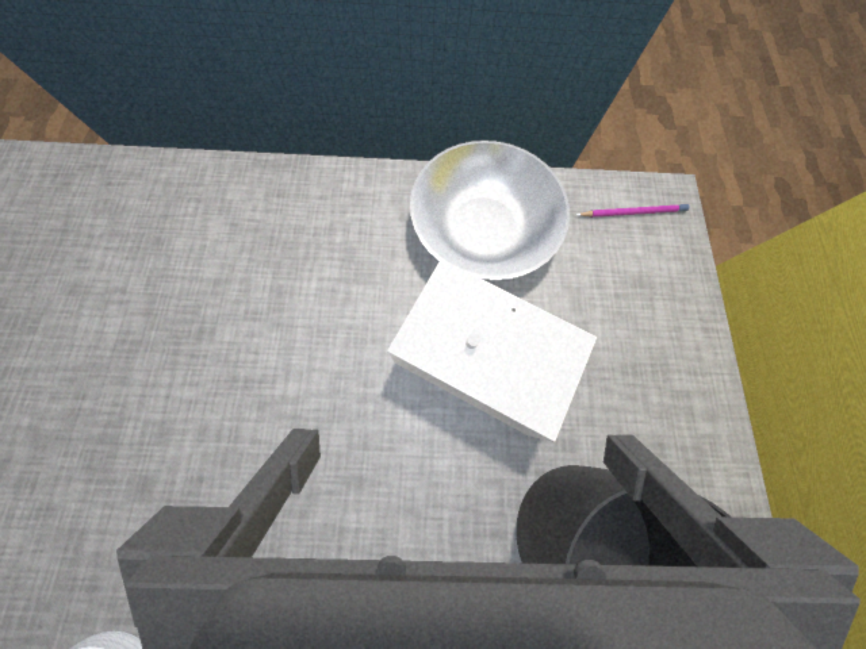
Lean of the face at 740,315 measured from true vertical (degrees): 0
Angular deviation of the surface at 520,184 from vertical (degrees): 51
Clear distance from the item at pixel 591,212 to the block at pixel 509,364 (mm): 150
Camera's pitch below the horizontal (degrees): 74
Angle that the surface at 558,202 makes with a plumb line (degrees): 34
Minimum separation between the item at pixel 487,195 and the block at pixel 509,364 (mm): 9
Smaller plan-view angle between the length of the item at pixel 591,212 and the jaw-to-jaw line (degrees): 6
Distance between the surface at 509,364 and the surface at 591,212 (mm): 221
